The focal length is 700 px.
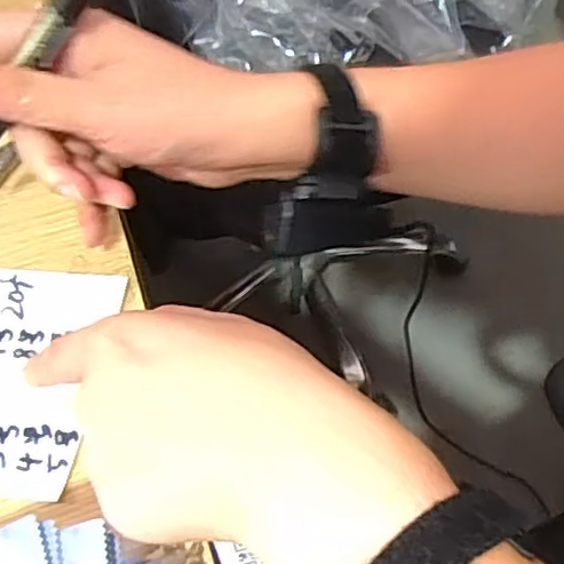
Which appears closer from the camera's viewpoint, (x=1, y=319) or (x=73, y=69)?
(x=73, y=69)

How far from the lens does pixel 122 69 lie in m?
0.337

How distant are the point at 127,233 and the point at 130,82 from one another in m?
0.095

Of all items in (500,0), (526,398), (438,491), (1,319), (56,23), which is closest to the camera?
(438,491)

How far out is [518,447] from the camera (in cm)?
102.7

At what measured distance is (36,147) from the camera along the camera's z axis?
0.349 metres

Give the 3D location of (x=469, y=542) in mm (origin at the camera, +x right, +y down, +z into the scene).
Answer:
(59, 82, 211)

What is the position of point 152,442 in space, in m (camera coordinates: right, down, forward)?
(-0.046, 0.058, 0.255)

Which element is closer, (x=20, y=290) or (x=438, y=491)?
(x=438, y=491)

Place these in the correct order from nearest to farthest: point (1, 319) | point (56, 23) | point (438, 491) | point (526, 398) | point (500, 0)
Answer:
point (438, 491)
point (56, 23)
point (1, 319)
point (500, 0)
point (526, 398)

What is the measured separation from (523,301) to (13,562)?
1039mm

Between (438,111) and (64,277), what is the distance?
8.56 inches

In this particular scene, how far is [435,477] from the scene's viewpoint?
0.228m

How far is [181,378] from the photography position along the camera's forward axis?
10.10 inches

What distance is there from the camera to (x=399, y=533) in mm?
216

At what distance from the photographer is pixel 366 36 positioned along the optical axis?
0.729 m

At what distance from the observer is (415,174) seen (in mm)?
389

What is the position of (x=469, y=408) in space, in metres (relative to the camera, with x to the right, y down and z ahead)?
(0.297, 0.201, 1.070)

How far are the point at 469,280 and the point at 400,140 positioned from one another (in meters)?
0.847

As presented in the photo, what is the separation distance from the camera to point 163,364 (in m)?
0.262

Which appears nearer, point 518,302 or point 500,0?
point 500,0

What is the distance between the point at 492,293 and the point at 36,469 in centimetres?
96.3

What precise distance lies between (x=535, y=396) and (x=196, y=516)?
947mm
